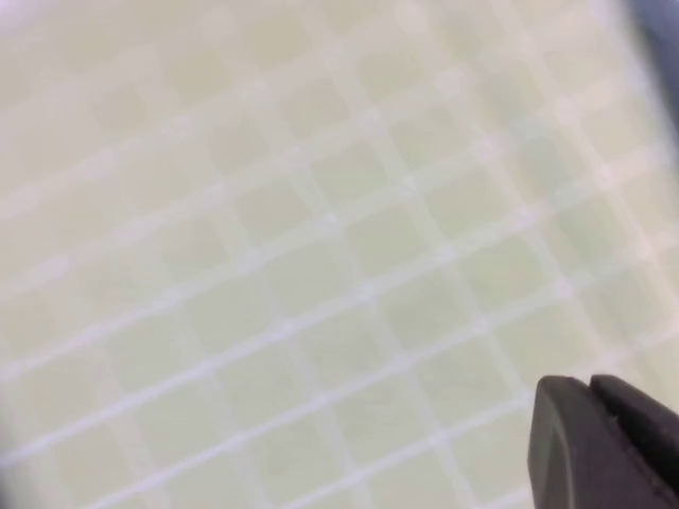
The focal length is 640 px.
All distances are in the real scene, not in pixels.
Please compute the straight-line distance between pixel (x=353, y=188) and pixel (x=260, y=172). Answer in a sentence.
The real-world distance between pixel (x=353, y=188) and pixel (x=260, y=172) is approximately 5.6cm.
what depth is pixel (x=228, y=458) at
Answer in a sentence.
Pixel (x=228, y=458) sits 35.7cm from the camera.
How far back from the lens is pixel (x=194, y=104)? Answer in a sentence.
The distance from the camera to pixel (x=194, y=104) is 38.8cm.
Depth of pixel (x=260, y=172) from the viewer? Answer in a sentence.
Relative to the camera, pixel (x=260, y=172) sits at a depth of 38.2cm.
